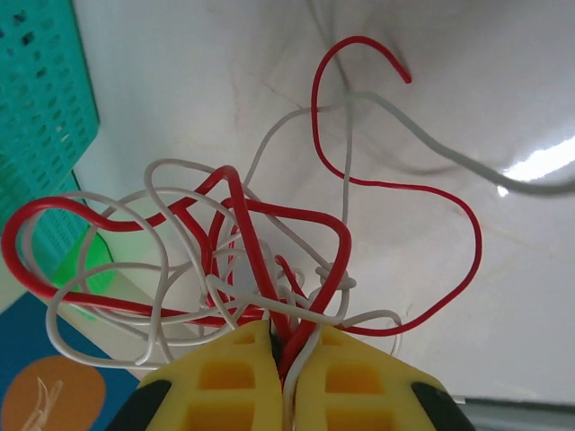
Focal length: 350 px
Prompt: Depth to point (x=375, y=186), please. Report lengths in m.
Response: The camera is 0.147 m from point (x=375, y=186).

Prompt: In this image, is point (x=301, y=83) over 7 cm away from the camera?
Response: yes

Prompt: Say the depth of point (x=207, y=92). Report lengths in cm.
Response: Close to 16.7 cm.

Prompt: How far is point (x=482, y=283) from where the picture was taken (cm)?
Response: About 15.1 cm.

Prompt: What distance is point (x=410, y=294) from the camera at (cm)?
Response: The depth is 18.7 cm.

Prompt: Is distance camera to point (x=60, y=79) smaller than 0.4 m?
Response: yes

